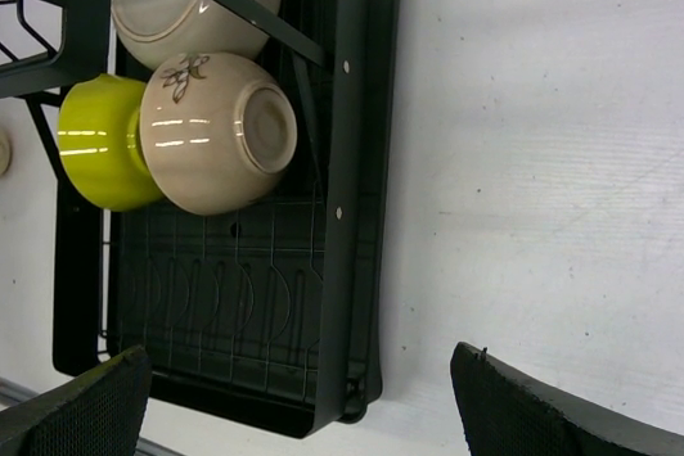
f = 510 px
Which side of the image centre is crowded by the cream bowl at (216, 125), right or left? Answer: left
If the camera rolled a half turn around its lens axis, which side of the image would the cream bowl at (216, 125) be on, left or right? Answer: right
